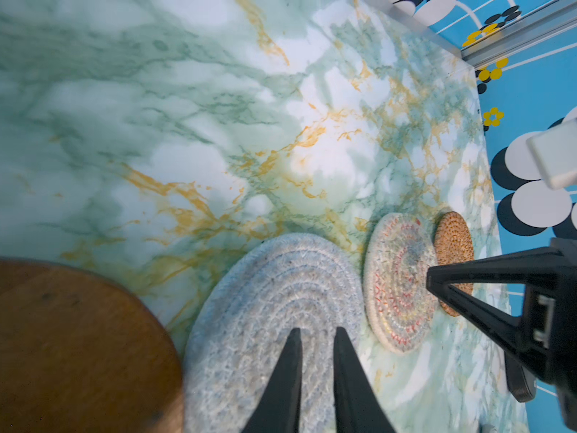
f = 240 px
At what distance from the camera does the grey coaster near (273, 300) appear?
1) 37.3cm
2) 21.2cm
3) 12.1cm
Answer: 3
Which is more close to camera, the surface at (456, 251) or the surface at (329, 19)?
1) the surface at (456, 251)
2) the surface at (329, 19)
Answer: 2
Let me check the distance from the grey coaster near (273, 300) to the surface at (519, 62).
1) 56.5cm
2) 30.3cm
Answer: 1
how far is it the surface at (469, 310) to the surface at (437, 234)
1) 6.2cm
2) 9.4cm
Answer: 2
Of the two, the surface at (296, 313) and the surface at (469, 310), which is closest to the camera?
1) the surface at (296, 313)
2) the surface at (469, 310)
Answer: 1
For the log: distance between the surface at (329, 19) and the surface at (296, 313)?
1) 18.3cm
2) 9.4cm
Answer: 1
Which is closest to the camera between the surface at (519, 62) and the surface at (437, 234)?
1) the surface at (437, 234)
2) the surface at (519, 62)
Answer: 1
What distance separates the surface at (456, 251) from the surface at (245, 198)?
1) 26.1cm
2) 6.5cm
3) 52.1cm
4) 13.1cm
Answer: 1
